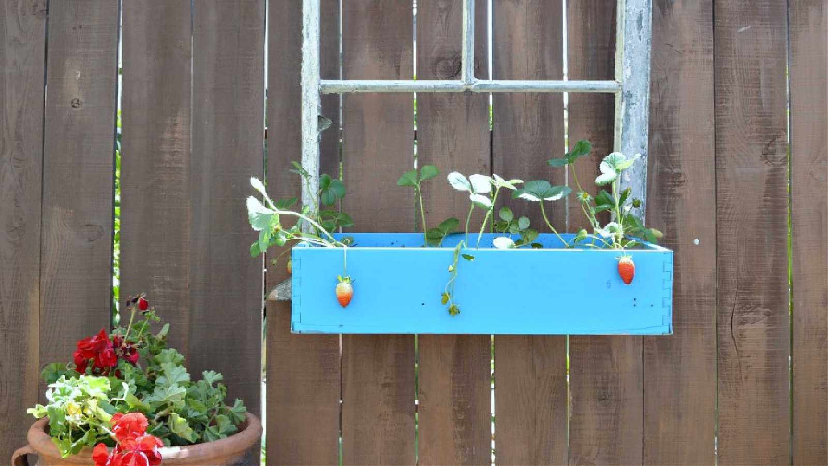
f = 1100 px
**Question:** Distance to point x=664, y=1 exceeds distance to the terracotta flower pot at x=168, y=455 by how much?
**Answer:** It's 1.2 feet deeper.

**Question:** In this picture, how far from the camera is the window muntin bar at x=469, y=87?
**Answer:** The depth is 6.4 feet.

**Question:** how far the terracotta flower pot at x=168, y=455 from the window muntin bar at x=469, y=87
**Answer:** Straight line: 2.7 feet.

**Question:** i need the depth for point x=45, y=54
**Answer:** Roughly 6.8 feet.

**Question:** Distance of point x=514, y=301 from the lens?
**Answer:** Roughly 5.7 feet from the viewpoint.

**Question:** distance from camera to point x=203, y=235?
**Answer:** The camera is 6.8 feet from point x=203, y=235.

